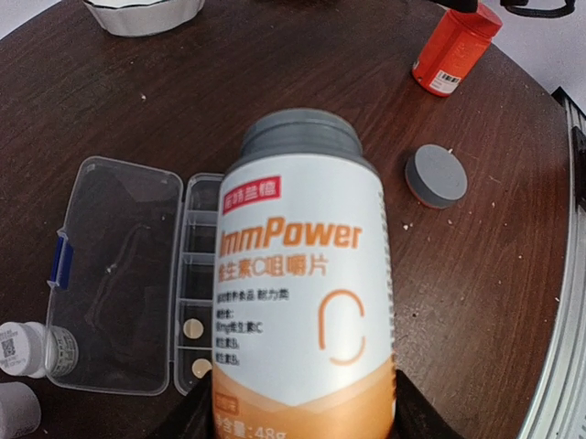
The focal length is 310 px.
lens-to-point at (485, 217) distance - 9 inches
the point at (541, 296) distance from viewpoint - 9 inches
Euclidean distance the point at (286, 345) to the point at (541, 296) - 11 inches
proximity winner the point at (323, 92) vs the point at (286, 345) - The point at (286, 345)
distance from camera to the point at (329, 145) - 3 inches
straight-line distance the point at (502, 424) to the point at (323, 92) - 12 inches
